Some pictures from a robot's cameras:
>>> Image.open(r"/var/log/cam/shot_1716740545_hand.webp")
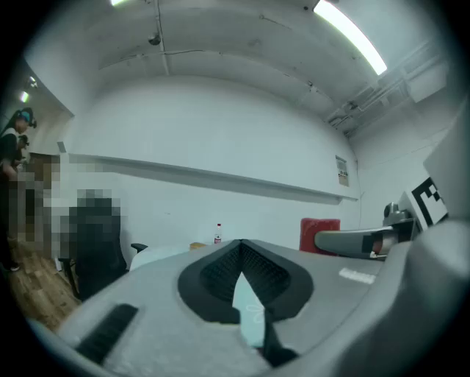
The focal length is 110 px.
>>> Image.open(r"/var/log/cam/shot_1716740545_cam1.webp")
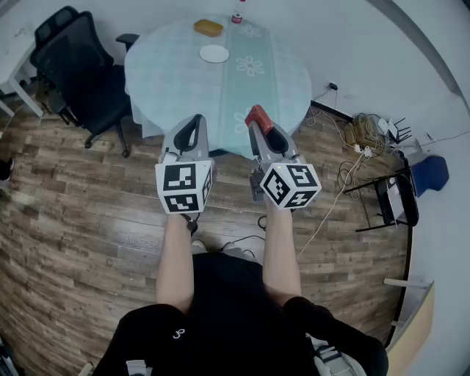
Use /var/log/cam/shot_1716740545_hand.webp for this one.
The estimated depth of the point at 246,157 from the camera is 1.2 m.
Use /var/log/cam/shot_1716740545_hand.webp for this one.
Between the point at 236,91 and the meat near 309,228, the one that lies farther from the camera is the point at 236,91.
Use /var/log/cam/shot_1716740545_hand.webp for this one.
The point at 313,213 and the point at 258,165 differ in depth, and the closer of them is the point at 258,165.
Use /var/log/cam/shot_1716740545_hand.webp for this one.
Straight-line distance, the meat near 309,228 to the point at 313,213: 1.8 m.
